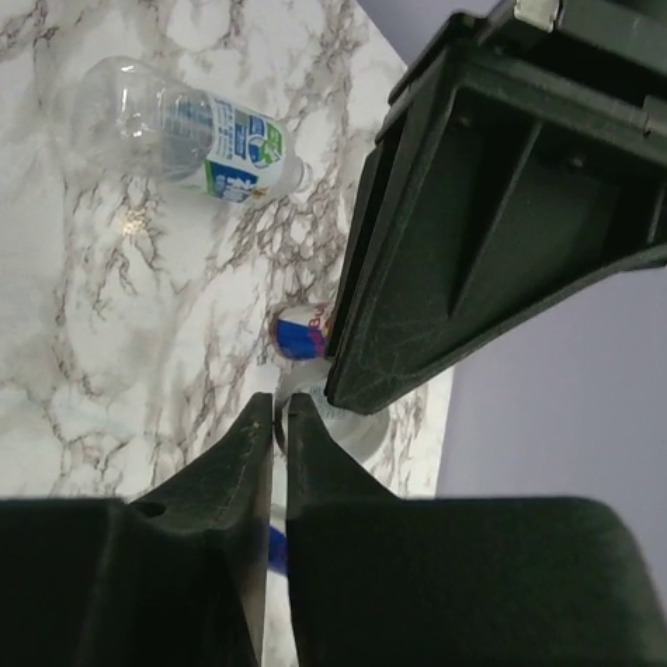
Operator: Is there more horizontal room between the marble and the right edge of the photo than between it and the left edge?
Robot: yes
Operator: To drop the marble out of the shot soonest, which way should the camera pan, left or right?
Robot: right
